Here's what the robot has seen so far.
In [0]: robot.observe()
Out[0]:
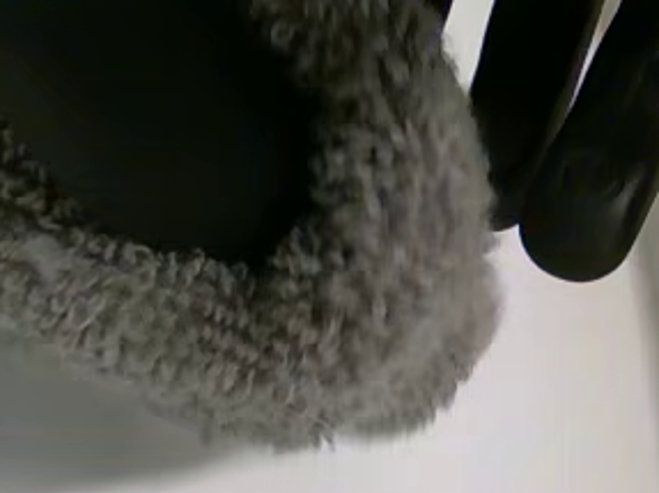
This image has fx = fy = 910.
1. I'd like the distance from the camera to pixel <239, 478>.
0.260 meters
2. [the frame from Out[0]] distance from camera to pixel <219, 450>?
0.257 meters
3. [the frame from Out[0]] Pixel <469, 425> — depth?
0.377 meters
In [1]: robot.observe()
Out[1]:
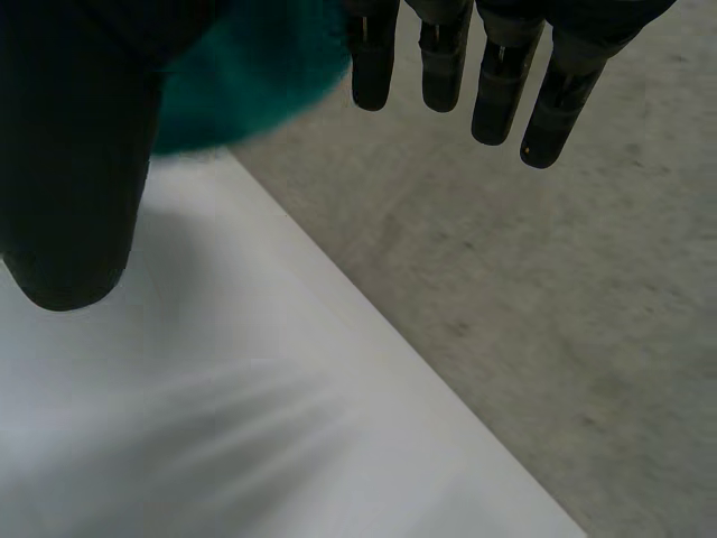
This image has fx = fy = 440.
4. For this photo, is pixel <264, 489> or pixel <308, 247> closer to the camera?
pixel <264, 489>
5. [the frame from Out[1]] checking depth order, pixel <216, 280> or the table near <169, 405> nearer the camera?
the table near <169, 405>
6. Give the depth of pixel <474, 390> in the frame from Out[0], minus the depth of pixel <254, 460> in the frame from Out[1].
0.126 meters
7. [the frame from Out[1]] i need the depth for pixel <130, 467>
0.202 meters
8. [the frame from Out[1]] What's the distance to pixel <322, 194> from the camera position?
0.740 meters
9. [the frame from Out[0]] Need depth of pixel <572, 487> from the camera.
0.457 meters
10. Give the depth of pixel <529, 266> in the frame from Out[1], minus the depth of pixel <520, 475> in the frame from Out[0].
0.203 meters
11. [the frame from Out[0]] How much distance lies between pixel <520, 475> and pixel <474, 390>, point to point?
0.055 meters
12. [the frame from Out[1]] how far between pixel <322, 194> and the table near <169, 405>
0.534 meters
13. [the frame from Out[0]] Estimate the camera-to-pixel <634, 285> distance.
0.632 meters
